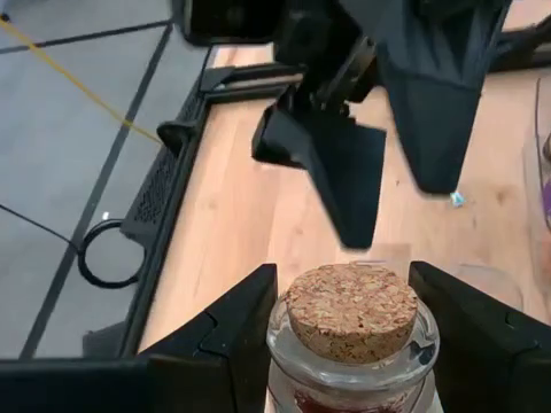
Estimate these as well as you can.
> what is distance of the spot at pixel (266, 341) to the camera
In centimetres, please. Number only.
8.5
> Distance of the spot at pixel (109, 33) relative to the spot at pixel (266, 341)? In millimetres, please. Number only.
3179
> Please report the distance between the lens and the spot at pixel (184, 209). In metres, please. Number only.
0.594
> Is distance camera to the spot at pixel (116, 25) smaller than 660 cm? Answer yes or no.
Yes.
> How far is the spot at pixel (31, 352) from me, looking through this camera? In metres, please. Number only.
1.555
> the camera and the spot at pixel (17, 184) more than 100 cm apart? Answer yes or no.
Yes.
